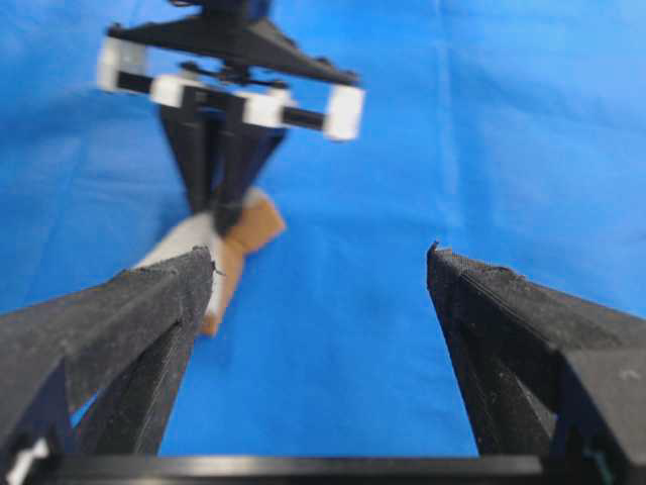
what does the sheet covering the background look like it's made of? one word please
fabric

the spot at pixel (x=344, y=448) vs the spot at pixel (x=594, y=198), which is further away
the spot at pixel (x=594, y=198)

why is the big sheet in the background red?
it's actually blue, not red.

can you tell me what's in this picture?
a dark gripper's jaws frame a bright covering, with another black and white mechanical gripper holding a pale and tan object in the background.

